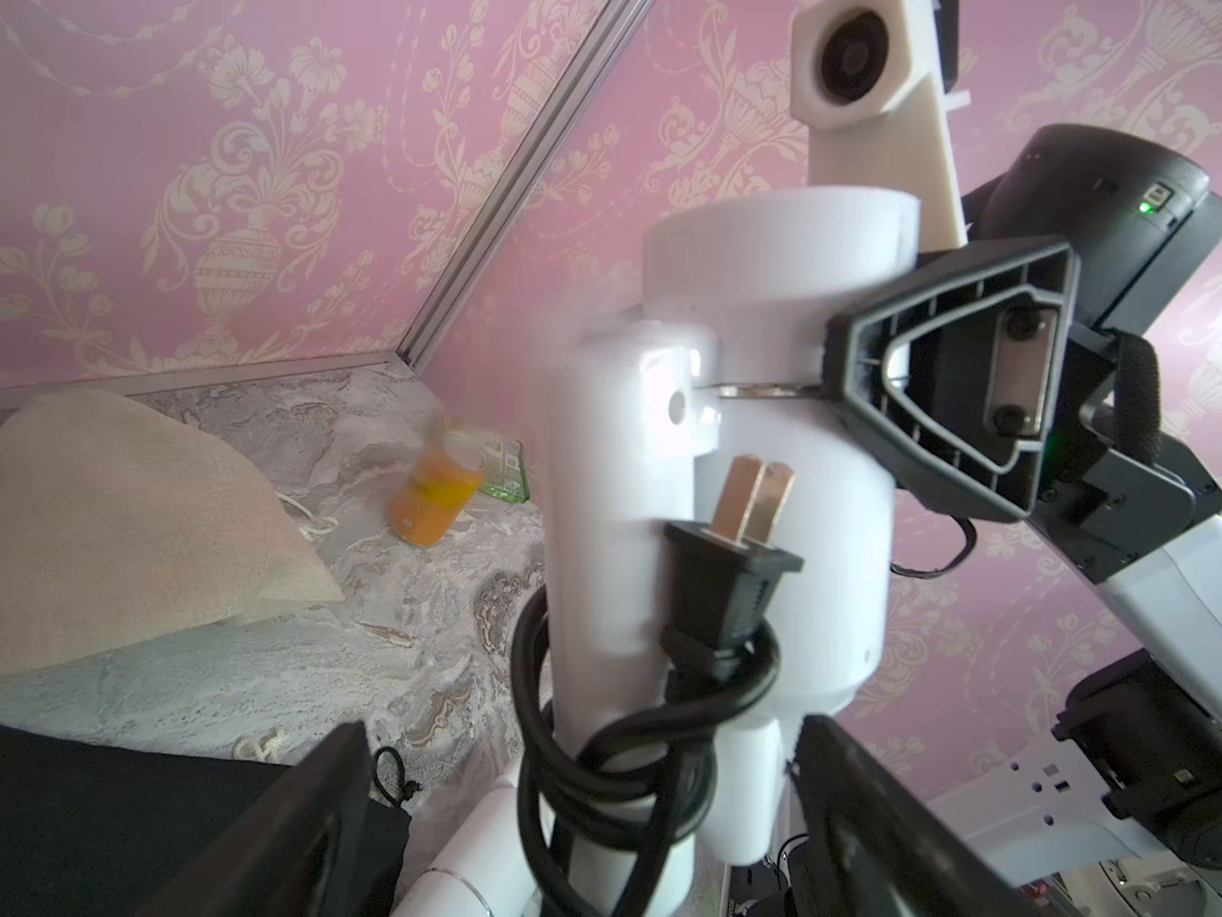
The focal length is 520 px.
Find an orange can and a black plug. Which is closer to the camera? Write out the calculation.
Orange can: at (447, 475), depth ≈ 50.8 cm
Black plug: at (726, 565), depth ≈ 8.8 cm
Depths: 8.8 < 50.8
Answer: black plug
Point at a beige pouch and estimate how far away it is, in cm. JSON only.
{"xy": [121, 533], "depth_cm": 32.7}
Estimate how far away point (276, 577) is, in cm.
38.0
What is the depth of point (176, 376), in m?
0.515
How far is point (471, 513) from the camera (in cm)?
65.6
